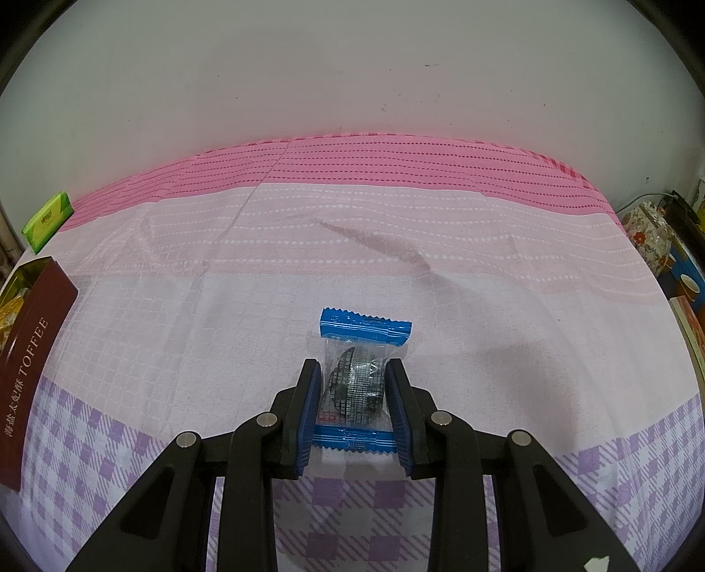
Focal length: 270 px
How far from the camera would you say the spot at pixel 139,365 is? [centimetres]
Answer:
12.7 cm.
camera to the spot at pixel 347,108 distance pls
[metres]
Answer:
0.309 m.
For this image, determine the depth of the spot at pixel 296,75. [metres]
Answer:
0.270 m.
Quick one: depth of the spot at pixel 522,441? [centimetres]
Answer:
6.1 cm.
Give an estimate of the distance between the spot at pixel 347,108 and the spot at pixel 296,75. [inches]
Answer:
3.5 in.
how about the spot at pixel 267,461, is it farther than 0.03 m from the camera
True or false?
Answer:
True.
